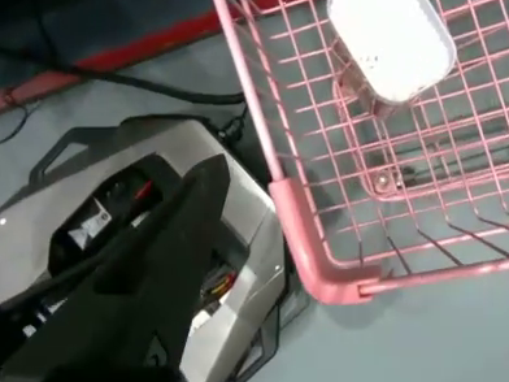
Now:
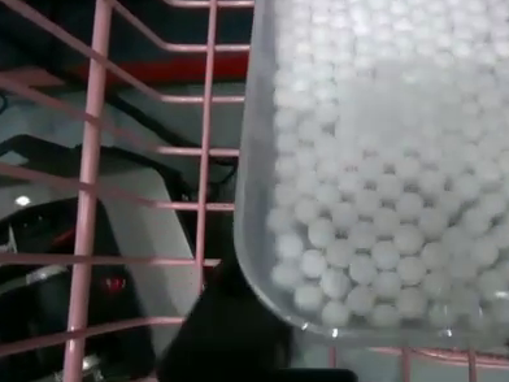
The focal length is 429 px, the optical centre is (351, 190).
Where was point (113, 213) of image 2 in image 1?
[173, 162]
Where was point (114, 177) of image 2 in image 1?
[167, 133]
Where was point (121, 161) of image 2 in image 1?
[165, 121]
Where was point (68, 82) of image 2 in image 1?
[80, 76]
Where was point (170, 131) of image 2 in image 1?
[180, 92]
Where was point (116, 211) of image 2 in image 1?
[175, 160]
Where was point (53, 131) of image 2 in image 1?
[79, 123]
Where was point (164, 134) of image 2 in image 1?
[176, 96]
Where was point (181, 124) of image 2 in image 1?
[189, 81]
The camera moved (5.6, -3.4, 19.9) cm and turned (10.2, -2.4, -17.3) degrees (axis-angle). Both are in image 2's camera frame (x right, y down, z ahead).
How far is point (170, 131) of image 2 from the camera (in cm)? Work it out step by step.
Same point in image 1: (180, 92)
Lens distortion: small
Corrected for the turn = (180, 92) rotated by (-10.2, 2.4, 17.3) degrees = (229, 129)
Parallax in x = 229 − 170 = 59 px
Pixels from centre = 229 − 351 = -122 px
Depth = (focal length × move right − pixels from centre × move ahead) / parallax = (429 × 5.6 − (-122) × 19.9) / 59 = (2402.4 − (-2427.8)) / 59 = 4830.2 / 59 = 81.9 cm
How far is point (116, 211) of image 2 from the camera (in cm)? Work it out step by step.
Same point in image 1: (175, 160)
Lens distortion: small
Corrected for the turn = (175, 160) rotated by (-10.2, 2.4, 17.3) degrees = (202, 188)
Parallax in x = 202 − 116 = 86 px
Pixels from centre = 202 − 351 = -149 px
Depth = (focal length × move right − pixels from centre × move ahead) / parallax = (429 × 5.6 − (-149) × 19.9) / 86 = (2402.4 − (-2965.1)) / 86 = 5367.5 / 86 = 62.4 cm
